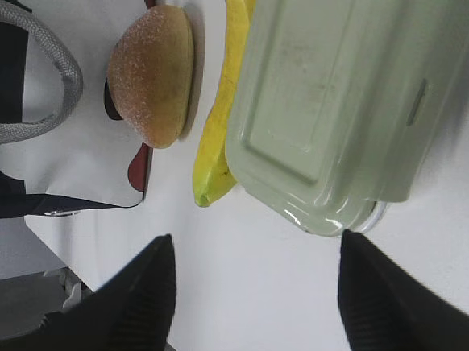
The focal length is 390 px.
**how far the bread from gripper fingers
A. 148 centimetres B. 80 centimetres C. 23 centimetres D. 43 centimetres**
C. 23 centimetres

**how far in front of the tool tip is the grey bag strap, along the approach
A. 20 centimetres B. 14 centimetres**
A. 20 centimetres

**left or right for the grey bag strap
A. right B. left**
B. left

